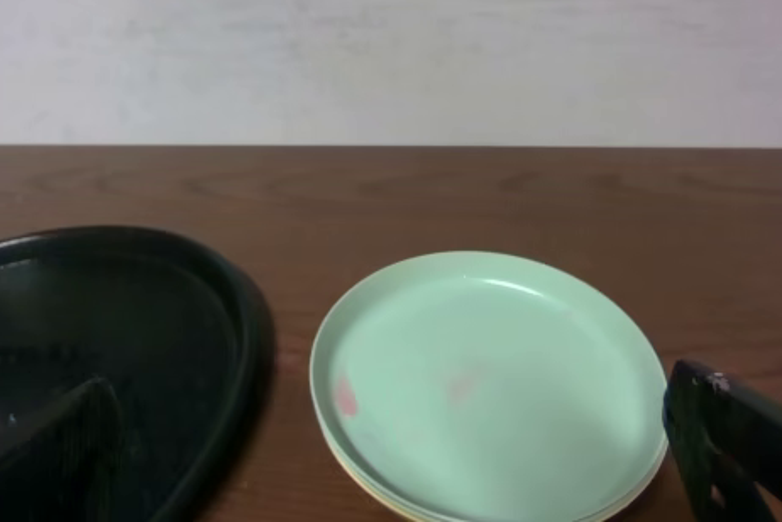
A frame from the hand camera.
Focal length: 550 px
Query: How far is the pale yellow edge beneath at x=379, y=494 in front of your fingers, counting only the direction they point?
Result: about 9.7cm
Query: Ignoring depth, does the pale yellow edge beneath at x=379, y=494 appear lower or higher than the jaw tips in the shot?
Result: lower
